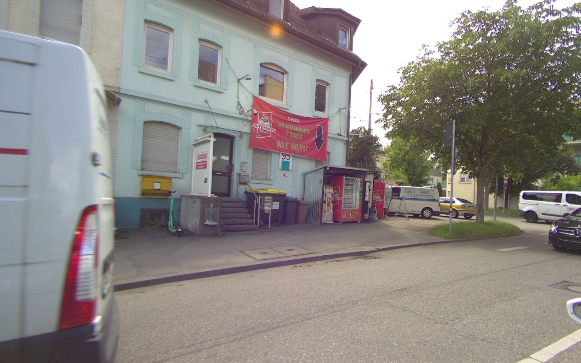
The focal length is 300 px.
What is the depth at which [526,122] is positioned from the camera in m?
11.9

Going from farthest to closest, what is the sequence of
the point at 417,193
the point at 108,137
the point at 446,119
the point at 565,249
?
the point at 417,193, the point at 446,119, the point at 565,249, the point at 108,137

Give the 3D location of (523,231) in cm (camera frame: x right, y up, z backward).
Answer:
(1027, -205, -1329)

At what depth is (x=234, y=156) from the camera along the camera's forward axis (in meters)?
11.2

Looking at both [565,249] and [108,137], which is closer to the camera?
[108,137]

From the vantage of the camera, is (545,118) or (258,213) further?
(545,118)

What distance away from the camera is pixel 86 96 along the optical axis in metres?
1.67

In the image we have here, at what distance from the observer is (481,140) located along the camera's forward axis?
44.6ft

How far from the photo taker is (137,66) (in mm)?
1853

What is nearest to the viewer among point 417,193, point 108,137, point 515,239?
point 108,137

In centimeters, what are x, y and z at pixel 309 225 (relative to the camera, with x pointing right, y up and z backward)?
(63, -152, -1135)

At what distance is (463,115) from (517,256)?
725 centimetres

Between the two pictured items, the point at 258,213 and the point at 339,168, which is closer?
the point at 258,213

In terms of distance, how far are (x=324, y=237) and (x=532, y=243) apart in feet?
22.8

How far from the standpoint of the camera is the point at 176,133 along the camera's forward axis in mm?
1881

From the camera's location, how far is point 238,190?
11.3m

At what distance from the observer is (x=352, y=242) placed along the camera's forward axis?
8.87 m

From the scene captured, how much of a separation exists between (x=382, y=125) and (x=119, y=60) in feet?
48.3

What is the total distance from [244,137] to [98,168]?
9.94 meters

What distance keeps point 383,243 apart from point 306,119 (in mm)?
6433

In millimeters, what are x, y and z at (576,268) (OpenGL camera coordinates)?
(5996, -1724, -6288)

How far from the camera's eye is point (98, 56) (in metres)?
1.77

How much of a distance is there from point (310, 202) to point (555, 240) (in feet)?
26.1
